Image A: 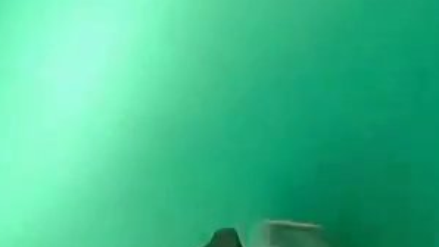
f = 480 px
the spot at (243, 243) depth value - 235 millimeters
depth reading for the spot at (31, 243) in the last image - 229 millimeters
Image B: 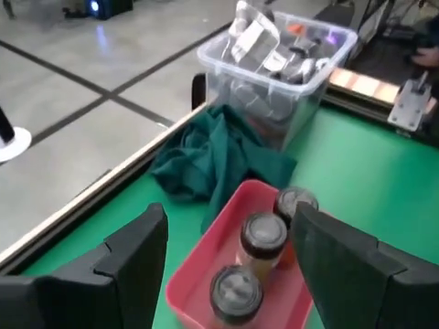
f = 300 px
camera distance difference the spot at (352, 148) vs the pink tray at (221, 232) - 180 millimeters
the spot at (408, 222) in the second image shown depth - 437 millimeters
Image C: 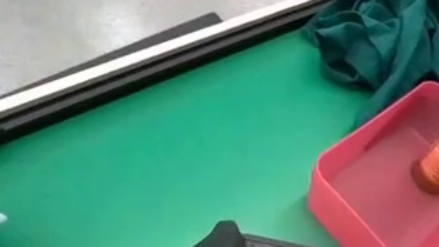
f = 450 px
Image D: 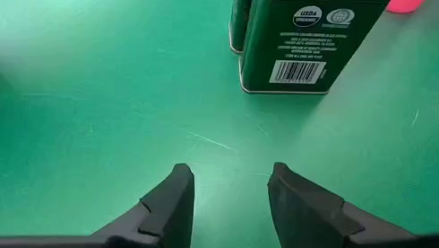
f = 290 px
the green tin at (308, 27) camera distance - 145 millimeters
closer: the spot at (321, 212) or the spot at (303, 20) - the spot at (321, 212)
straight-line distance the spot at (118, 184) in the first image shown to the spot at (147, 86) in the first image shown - 48 millimeters
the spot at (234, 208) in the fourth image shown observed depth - 155 millimeters
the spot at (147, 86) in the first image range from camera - 232 millimeters
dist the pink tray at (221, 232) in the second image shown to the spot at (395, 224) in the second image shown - 257 millimeters
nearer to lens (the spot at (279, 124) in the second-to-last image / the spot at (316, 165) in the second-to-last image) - the spot at (316, 165) in the second-to-last image
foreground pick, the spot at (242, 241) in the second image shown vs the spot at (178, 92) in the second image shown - the spot at (242, 241) in the second image shown
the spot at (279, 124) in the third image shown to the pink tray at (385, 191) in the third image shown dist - 130 millimeters
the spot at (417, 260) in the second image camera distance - 66 millimeters
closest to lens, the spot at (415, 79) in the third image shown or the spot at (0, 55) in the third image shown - the spot at (415, 79) in the third image shown
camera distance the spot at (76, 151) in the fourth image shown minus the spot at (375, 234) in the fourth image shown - 105 millimeters
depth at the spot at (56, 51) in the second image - 2664 millimeters
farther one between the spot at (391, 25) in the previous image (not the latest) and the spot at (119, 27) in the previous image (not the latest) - the spot at (119, 27) in the previous image (not the latest)
